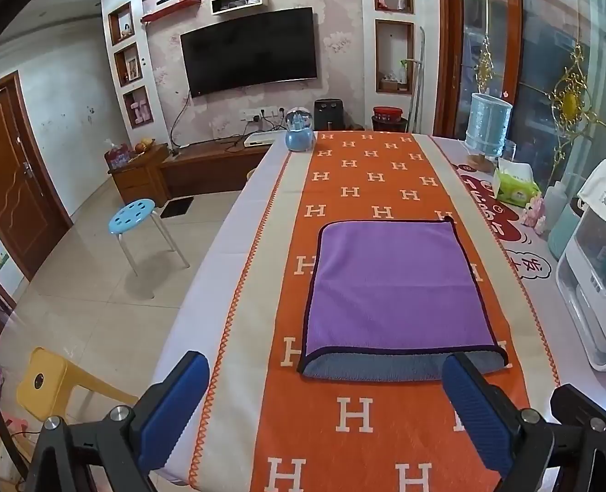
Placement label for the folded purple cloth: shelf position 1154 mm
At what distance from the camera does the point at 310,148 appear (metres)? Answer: The point at 310,148 lies at roughly 0.94 m from the camera.
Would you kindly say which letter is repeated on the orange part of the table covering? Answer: The letter H
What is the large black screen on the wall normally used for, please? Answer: Watching TV programmes or videos
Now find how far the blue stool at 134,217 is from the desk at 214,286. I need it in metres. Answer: A string stretched from the desk at 214,286 to the blue stool at 134,217 would measure 1.17 m.
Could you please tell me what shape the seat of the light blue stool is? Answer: The seat of the light blue stool is round.
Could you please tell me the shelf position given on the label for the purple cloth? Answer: 1154 mm
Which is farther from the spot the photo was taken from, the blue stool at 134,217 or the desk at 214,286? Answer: Checking the blue stool at 134,217 against the desk at 214,286, the farther from the camera turns out to be the blue stool.
